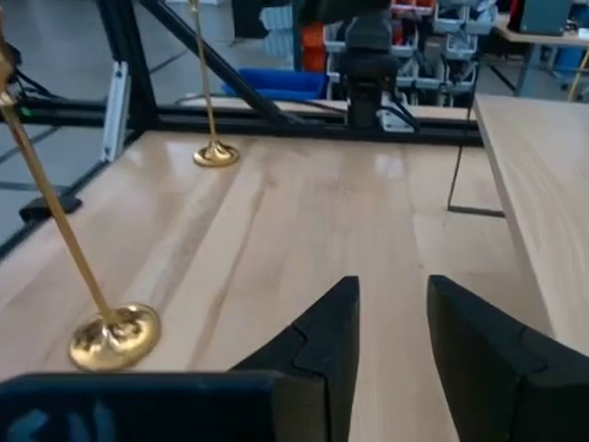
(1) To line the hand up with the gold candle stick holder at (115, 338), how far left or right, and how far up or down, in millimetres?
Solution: 199mm to the left, 138mm down
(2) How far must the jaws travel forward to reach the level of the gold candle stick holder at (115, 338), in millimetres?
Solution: Around 164mm
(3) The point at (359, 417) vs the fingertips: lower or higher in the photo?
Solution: Lower
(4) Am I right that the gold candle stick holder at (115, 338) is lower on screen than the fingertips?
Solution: Yes
